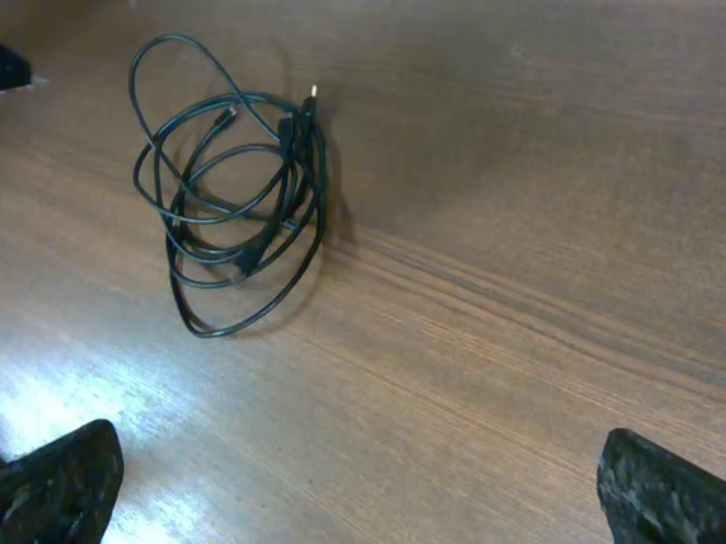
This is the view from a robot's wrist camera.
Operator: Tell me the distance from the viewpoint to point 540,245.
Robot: 35.4 centimetres.
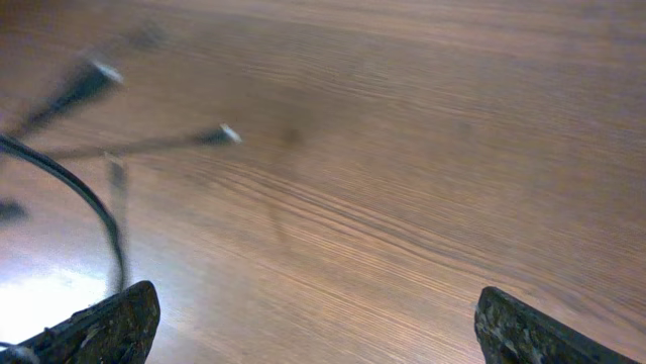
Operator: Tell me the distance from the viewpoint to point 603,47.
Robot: 38.3 centimetres.
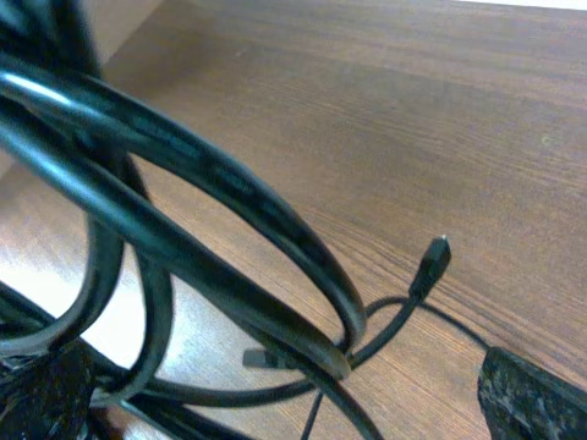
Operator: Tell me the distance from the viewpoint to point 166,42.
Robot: 86.1 centimetres.
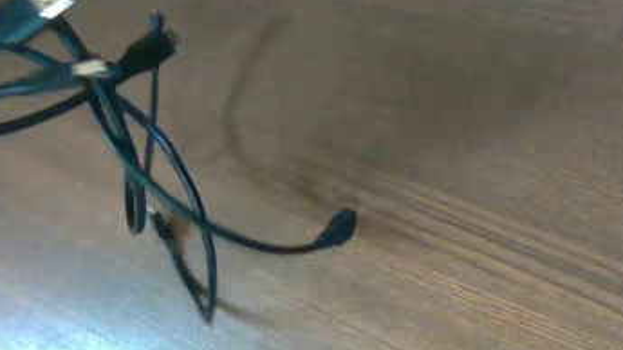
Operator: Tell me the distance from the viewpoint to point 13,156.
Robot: 63.0 centimetres.
